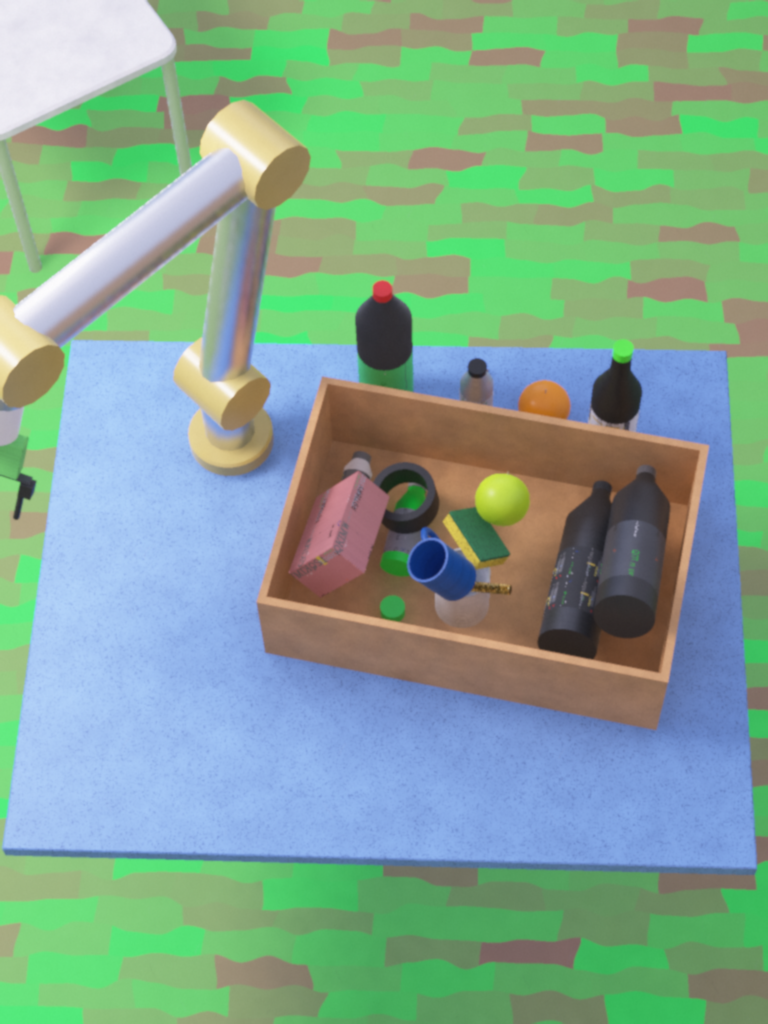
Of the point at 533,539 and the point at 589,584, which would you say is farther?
the point at 533,539

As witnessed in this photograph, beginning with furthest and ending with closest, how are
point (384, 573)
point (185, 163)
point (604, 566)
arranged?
point (185, 163)
point (384, 573)
point (604, 566)

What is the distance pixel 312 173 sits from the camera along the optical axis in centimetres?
438.5

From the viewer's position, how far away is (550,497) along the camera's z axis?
3.138 m

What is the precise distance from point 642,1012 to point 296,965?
24.04 inches

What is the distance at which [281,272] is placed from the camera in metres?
4.254

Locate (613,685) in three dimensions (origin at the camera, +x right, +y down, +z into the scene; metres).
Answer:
(0.329, 0.248, 2.841)

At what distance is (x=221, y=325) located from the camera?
2.910 metres

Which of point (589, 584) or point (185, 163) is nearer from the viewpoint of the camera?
point (589, 584)

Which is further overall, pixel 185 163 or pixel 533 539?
pixel 185 163

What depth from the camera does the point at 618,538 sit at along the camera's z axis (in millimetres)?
2879

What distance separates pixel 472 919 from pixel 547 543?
2.677ft

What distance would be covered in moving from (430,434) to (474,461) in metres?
0.092

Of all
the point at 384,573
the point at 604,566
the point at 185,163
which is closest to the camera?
the point at 604,566

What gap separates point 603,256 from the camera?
4.254 m

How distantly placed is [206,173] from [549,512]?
82.1 cm

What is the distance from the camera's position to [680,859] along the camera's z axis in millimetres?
2842

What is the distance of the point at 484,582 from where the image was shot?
3.024 meters

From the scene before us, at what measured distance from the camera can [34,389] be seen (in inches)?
102.65

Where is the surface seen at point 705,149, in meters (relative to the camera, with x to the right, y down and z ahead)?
(0.712, -0.802, 4.392)

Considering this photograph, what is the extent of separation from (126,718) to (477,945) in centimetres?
90.2

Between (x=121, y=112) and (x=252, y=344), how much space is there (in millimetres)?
1695

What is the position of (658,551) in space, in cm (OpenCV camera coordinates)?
(39.8, 5.7, 287.4)
